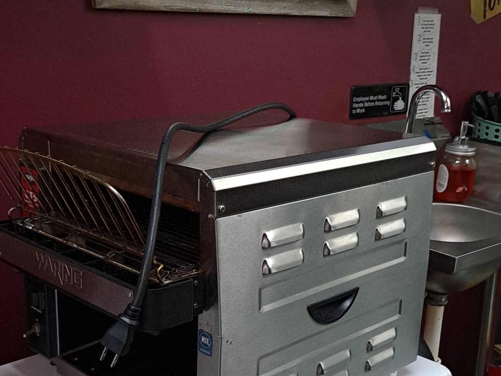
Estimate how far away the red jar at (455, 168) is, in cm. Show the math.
Opposite edges: (463, 123), (451, 202)
Physical size: about 20.6 cm
Size in the image = sqrt((463 - 451)^2 + (202 - 123)^2) = 80 px
Focal length: about 710 px
Depth = focal length * physical size / size in the image = 710 * 20.6 / 80 = 182.8 cm
